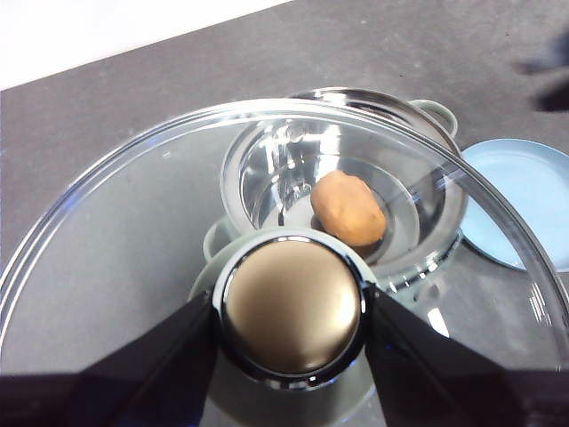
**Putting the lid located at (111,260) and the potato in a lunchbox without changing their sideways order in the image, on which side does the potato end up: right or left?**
right

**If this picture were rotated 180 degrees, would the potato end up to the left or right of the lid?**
left

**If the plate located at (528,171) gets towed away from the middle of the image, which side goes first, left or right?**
right

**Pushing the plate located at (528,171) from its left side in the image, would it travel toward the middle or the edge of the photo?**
the edge

